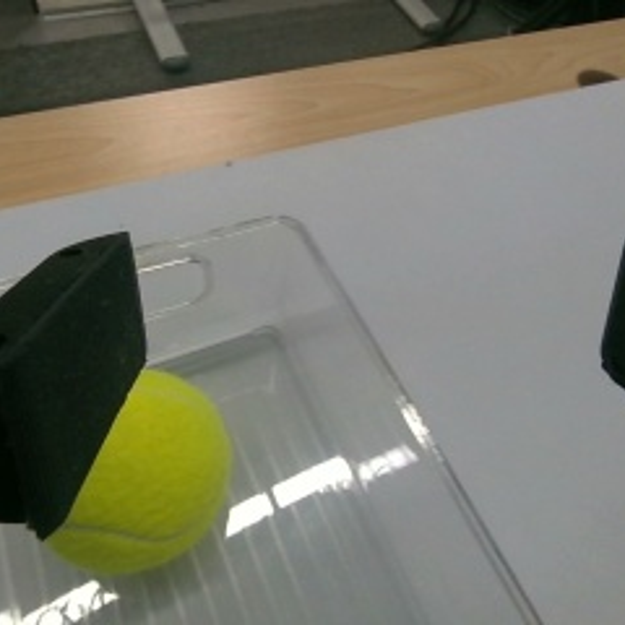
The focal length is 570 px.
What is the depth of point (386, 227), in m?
0.33
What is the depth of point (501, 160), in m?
0.38
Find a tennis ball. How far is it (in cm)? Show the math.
Position in the image: (149, 501)
Edges: (105, 573), (204, 399)
Apparent span = sqrt((204 - 105)^2 + (573 - 399)^2) = 200 px
Physical span ≈ 6.1 cm
Distance from the camera = focal length * physical span / apparent span = 570 * 6.1 / 200 = 17.4 cm
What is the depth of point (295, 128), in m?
0.40
